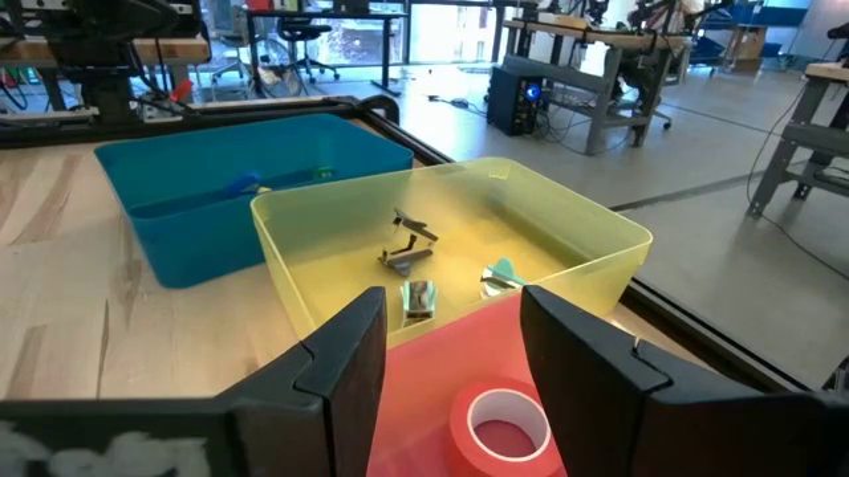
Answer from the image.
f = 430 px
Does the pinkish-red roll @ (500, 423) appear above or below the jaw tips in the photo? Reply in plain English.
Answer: The pinkish-red roll @ (500, 423) appears below the jaw tips in the photo.
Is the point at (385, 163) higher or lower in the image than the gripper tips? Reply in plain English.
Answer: In the image, the point at (385, 163) appears higher than the gripper tips.
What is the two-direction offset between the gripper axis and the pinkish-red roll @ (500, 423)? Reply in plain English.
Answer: It's 0.034 meters right and 0.128 meters down.
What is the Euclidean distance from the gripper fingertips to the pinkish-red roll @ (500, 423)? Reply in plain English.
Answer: 0.163 meters away.
